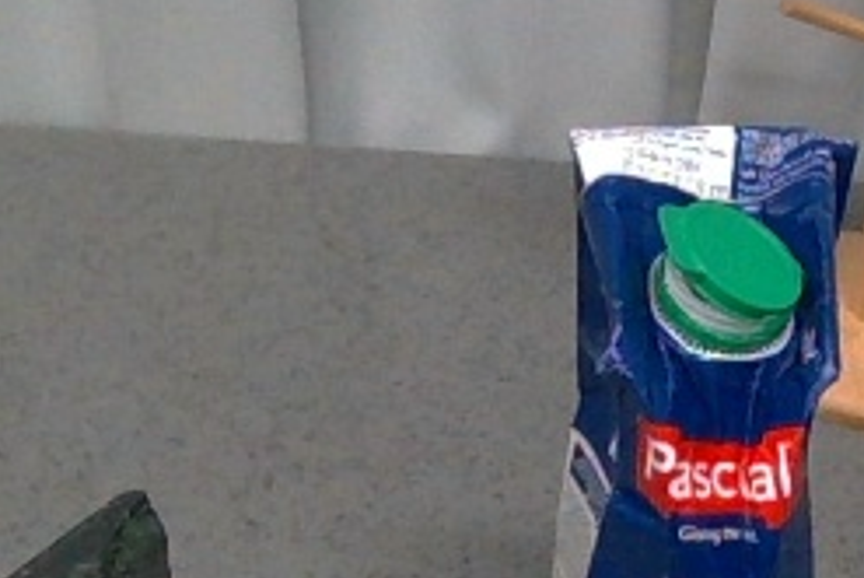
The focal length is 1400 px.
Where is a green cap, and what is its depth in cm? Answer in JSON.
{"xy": [725, 285], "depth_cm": 28.7}
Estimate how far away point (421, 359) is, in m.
0.577
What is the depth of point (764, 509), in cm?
29.0
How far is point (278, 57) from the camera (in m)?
0.698
